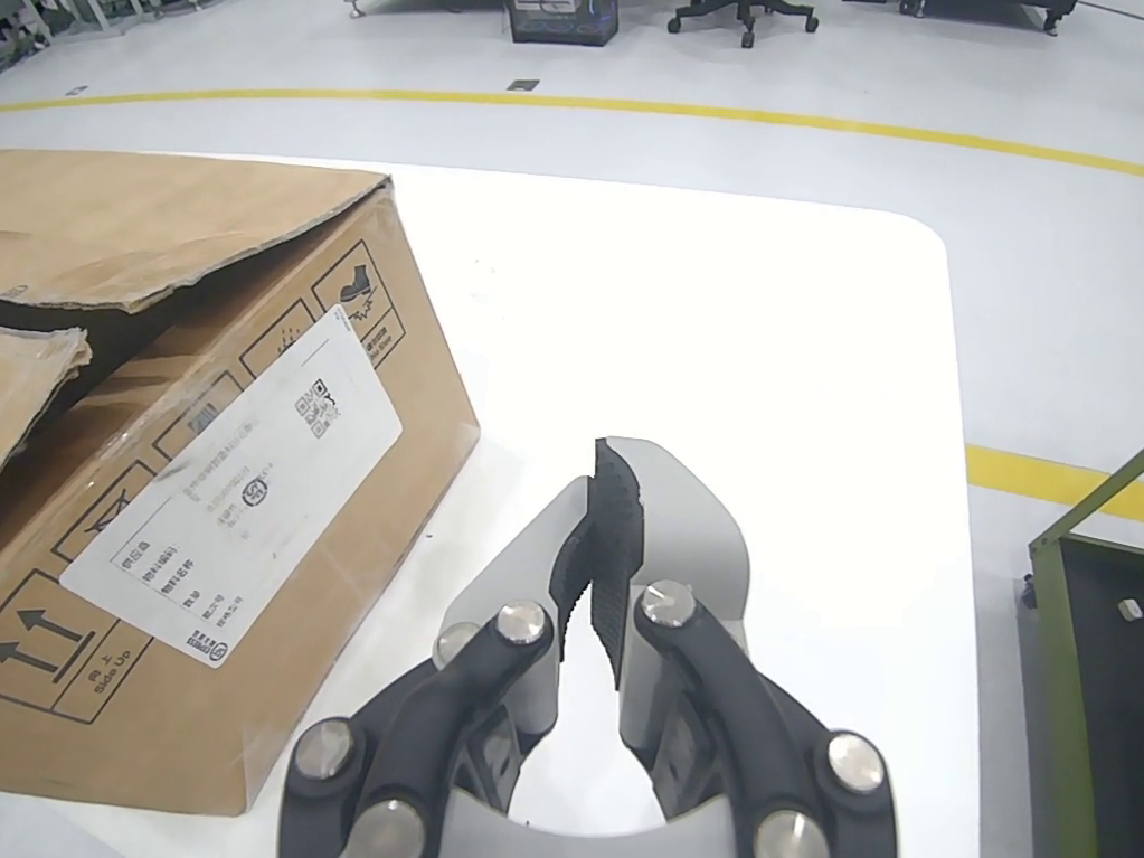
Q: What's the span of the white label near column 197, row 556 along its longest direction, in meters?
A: Roughly 0.125 meters.
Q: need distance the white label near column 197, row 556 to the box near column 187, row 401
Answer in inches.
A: roughly 2.1 inches
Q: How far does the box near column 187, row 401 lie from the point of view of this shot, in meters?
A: It's 0.163 meters away.
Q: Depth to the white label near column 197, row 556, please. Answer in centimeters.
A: Close to 18.0 centimeters.
